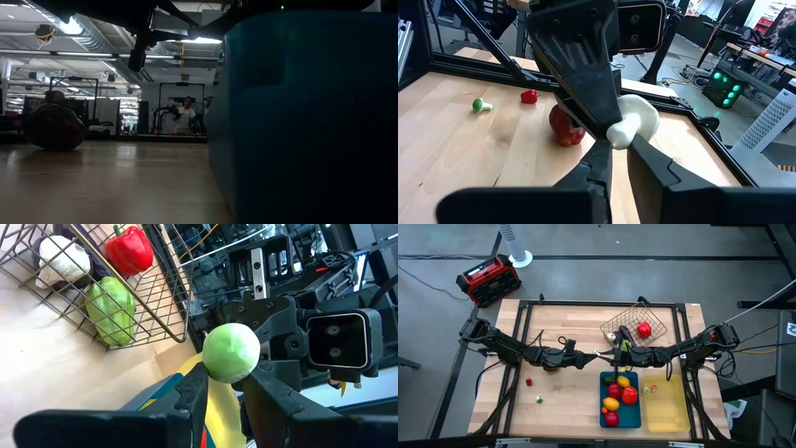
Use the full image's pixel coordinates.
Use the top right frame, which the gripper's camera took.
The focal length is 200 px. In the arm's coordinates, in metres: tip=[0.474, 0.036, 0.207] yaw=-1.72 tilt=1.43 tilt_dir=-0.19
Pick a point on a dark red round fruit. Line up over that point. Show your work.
Dark red round fruit: at (564, 124)
Spot straight below the gripper: (616, 146)
Error right in the image ~ -0.035 m
Error up in the image ~ 0.216 m
Image right, in the arm's axes = (cos(yaw), sin(yaw)) = (cos(-1.72), sin(-1.72)) = (-0.149, -0.989)
Image up, in the arm's axes = (-sin(yaw), cos(yaw)) = (0.989, -0.149)
Move = error right * image right + error up * image up = -0.035 * (-0.149, -0.989) + 0.216 * (0.989, -0.149) = (0.219, 0.002) m
Goal = tip + move = (0.474, 0.036) + (0.219, 0.002) = (0.693, 0.038) m
Length of the move = sqrt(0.219**2 + 0.002**2) = 0.219 m
Lined up before moving (within 0.02 m)? 0.219 >= 0.02, so no
